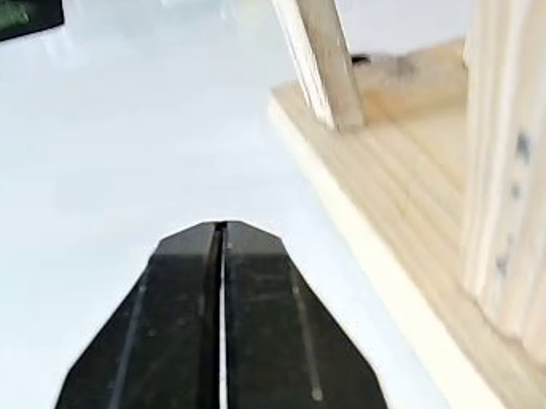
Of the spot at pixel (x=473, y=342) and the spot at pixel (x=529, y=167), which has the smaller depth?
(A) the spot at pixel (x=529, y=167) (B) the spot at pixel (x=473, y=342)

A

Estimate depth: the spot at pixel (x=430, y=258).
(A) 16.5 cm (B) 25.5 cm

A

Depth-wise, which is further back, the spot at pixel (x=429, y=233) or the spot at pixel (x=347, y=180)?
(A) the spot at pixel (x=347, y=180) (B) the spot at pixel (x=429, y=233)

A

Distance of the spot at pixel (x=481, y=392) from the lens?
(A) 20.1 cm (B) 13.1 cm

B

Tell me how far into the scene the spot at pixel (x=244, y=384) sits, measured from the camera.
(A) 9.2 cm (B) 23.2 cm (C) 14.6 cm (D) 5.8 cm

D

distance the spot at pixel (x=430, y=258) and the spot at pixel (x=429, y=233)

1.3 cm

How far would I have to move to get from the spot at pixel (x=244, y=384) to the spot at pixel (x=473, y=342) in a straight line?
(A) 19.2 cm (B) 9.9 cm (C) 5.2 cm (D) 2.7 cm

B

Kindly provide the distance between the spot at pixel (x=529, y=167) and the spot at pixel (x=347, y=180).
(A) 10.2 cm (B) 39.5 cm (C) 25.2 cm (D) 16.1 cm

A

